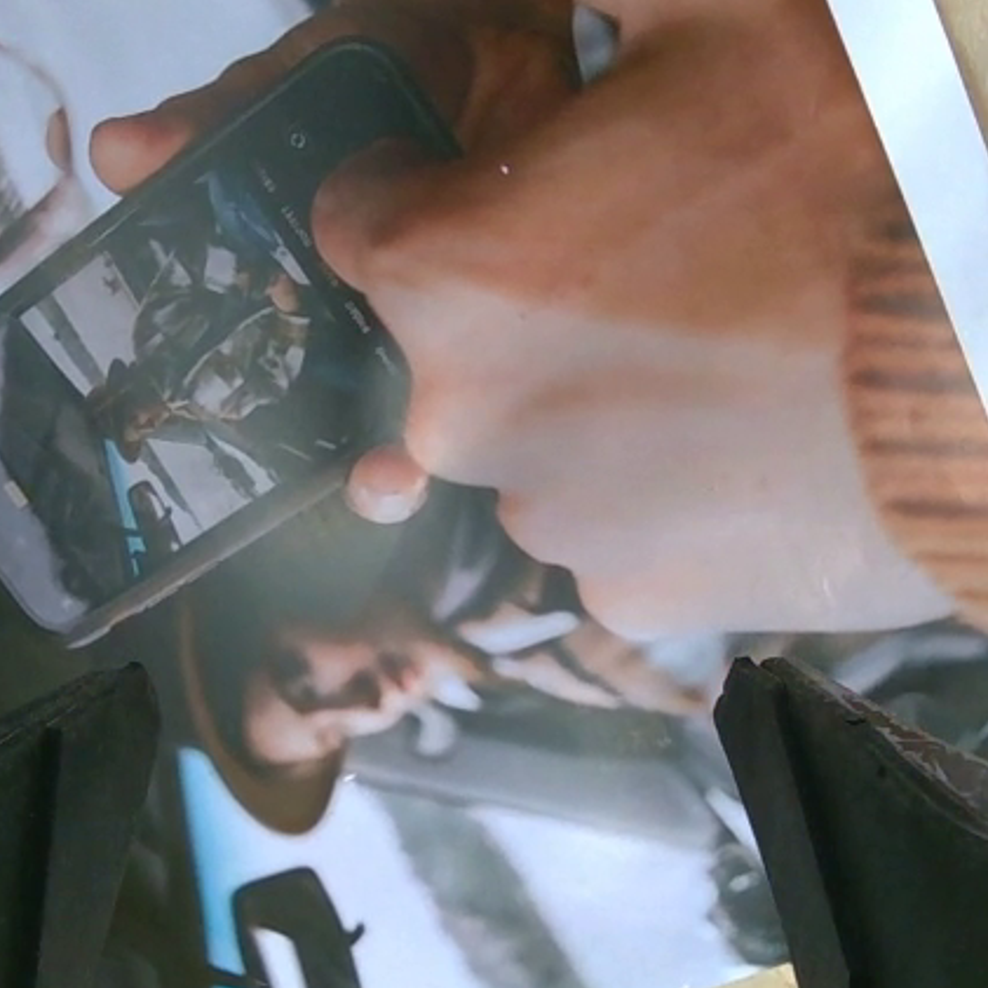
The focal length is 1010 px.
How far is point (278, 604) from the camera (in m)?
0.228
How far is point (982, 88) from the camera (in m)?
0.183
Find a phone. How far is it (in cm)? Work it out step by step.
Location: (158, 402)
Endpoints: (114, 208), (330, 492)
Span in the image = sqrt((330 - 114)^2 + (492 - 208)^2) = 357 px
True span ≈ 7.2 cm
Distance from the camera = focal length * true span / span in the image = 1010 * 7.2 / 357 = 20.4 cm
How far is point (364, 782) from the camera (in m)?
0.243
